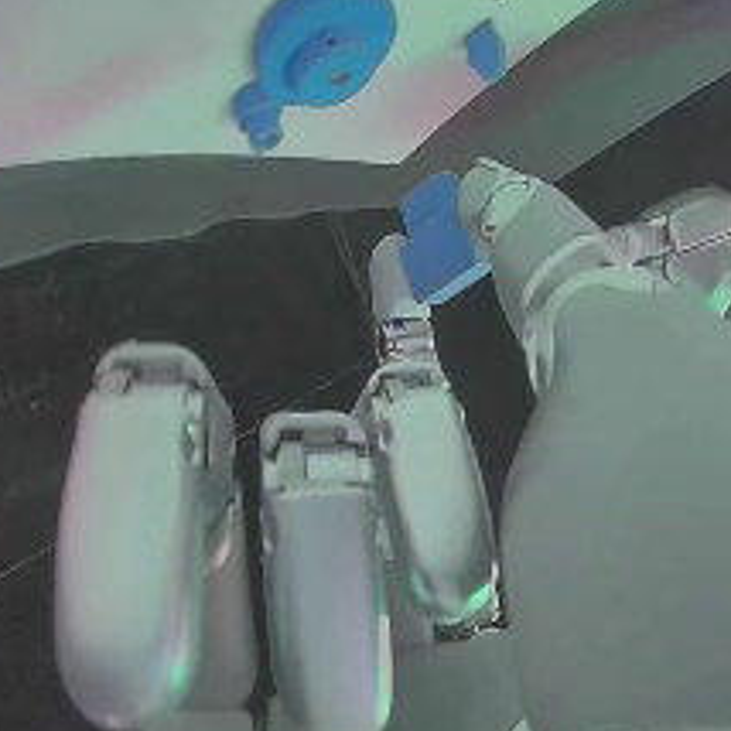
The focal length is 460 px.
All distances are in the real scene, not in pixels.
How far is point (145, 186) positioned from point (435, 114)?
0.20 meters

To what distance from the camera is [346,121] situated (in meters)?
0.27

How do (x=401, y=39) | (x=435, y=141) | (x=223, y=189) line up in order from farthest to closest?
(x=435, y=141)
(x=223, y=189)
(x=401, y=39)

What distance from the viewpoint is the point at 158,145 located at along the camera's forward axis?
0.678ft

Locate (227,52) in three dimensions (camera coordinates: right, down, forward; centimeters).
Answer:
(-6.2, -10.0, 17.5)

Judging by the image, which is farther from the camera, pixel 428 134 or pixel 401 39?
pixel 428 134

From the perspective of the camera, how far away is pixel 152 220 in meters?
0.27

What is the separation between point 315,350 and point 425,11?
0.77m

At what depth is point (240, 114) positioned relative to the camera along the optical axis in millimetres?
200

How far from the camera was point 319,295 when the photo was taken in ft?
3.21

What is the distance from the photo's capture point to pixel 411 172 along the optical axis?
39.7cm

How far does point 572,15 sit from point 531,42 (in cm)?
3.0

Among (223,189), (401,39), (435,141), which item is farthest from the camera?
(435,141)

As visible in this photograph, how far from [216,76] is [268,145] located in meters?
0.04

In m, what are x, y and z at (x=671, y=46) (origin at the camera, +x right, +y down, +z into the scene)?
(0.259, -0.239, 0.313)

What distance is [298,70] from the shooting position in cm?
17.4

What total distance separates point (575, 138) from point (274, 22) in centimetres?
44.7

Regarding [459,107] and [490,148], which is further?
[490,148]

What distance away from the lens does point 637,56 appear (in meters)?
0.32

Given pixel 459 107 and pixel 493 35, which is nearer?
pixel 493 35

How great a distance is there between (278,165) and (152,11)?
0.15 m

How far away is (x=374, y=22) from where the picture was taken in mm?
170

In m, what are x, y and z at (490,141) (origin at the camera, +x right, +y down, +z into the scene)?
(0.110, -0.169, 0.401)
